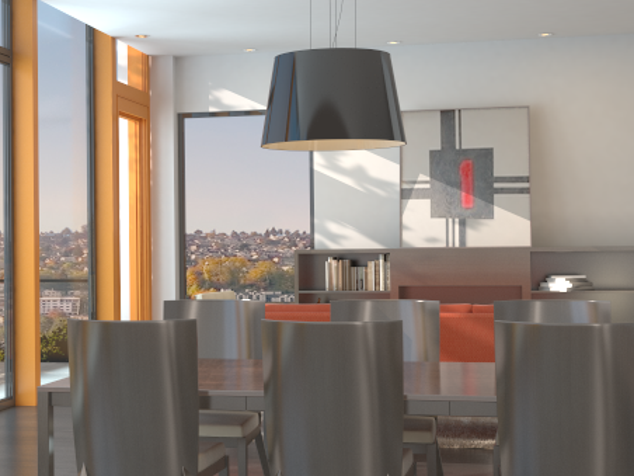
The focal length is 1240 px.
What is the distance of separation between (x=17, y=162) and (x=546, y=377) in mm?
6255

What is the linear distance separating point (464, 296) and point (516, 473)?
7.52m

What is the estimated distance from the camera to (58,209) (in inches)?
410

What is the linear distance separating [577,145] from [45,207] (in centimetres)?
511

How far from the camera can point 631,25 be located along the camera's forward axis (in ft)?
38.0

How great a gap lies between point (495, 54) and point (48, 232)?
4744 millimetres

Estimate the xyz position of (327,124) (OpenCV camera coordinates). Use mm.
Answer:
(37, -419, 4618)

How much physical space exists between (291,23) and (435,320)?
5.91 m

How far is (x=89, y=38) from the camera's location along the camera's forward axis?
11.2m

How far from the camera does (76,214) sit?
1088 centimetres

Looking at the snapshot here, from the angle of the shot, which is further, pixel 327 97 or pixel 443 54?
pixel 443 54

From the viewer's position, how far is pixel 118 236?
11.5 metres

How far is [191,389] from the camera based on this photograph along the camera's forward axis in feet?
14.0

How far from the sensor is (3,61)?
921 centimetres

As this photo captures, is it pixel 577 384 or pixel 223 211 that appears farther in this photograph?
pixel 223 211

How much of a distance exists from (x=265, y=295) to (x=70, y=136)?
2.88 metres

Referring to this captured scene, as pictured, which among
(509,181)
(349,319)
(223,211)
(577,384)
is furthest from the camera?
(223,211)

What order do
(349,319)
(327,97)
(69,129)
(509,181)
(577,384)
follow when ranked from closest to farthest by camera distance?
(577,384) < (327,97) < (349,319) < (69,129) < (509,181)

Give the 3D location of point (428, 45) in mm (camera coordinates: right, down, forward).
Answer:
(1075, -1874, 12304)

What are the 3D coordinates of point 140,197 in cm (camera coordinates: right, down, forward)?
(-177, -41, 1241)

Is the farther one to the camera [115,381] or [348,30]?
[348,30]

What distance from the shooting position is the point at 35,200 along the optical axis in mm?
9399

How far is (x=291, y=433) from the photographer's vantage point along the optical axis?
4.16 meters
